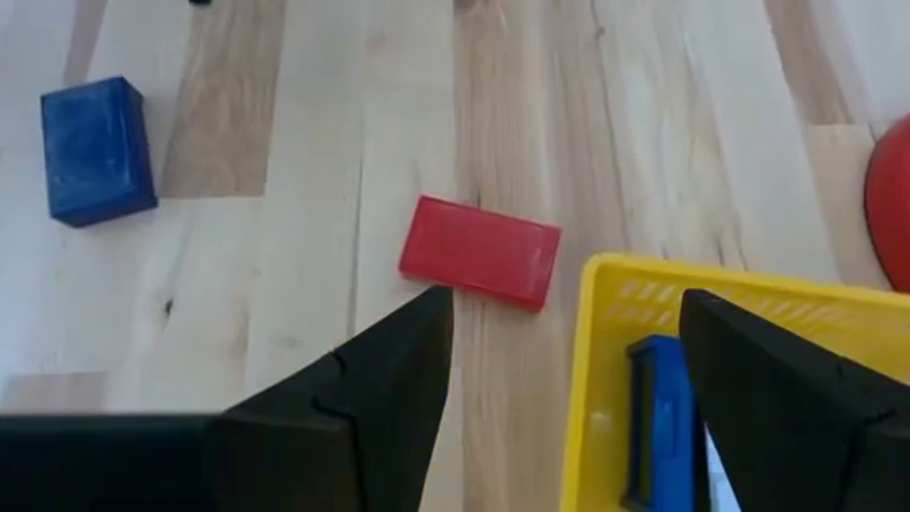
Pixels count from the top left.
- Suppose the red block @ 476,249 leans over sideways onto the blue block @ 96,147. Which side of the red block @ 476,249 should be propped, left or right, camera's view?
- Left.
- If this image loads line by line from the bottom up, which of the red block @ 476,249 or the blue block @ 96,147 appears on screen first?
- The red block.
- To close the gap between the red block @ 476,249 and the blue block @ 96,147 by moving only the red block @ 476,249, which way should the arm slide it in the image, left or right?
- Left.
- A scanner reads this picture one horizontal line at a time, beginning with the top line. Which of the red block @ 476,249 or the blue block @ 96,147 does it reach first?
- The blue block.
